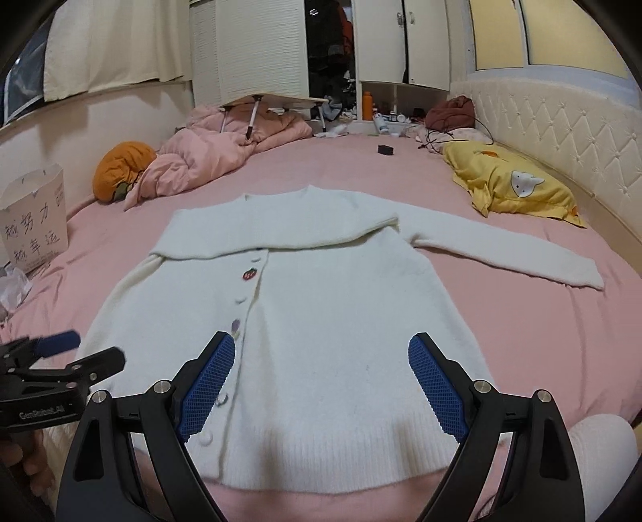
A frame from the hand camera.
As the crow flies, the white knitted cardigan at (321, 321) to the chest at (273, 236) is 0.205 metres.
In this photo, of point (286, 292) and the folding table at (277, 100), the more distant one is the folding table at (277, 100).
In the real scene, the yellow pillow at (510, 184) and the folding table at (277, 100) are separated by 1.203 metres, point to point.
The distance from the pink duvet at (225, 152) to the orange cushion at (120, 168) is 0.471 metres.
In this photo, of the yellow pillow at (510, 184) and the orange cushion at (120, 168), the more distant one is the orange cushion.
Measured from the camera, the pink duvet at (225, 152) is 0.791 metres away.
